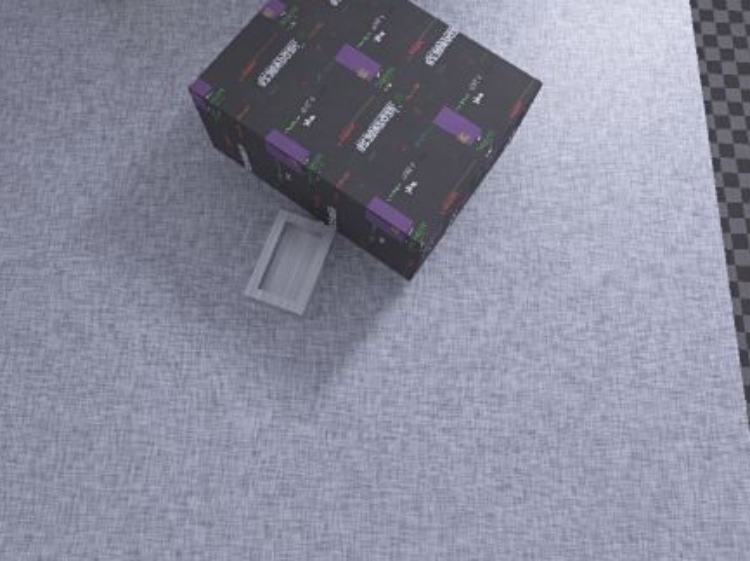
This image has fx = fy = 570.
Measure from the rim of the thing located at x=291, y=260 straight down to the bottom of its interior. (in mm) 13 mm
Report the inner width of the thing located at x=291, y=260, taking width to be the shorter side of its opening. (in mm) 33 mm
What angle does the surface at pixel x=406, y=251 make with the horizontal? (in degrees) 90 degrees
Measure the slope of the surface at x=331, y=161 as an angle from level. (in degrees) 0 degrees
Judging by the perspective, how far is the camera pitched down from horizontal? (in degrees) 74 degrees
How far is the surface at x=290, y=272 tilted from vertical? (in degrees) 90 degrees
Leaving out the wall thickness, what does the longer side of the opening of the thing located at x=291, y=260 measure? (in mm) 61 mm
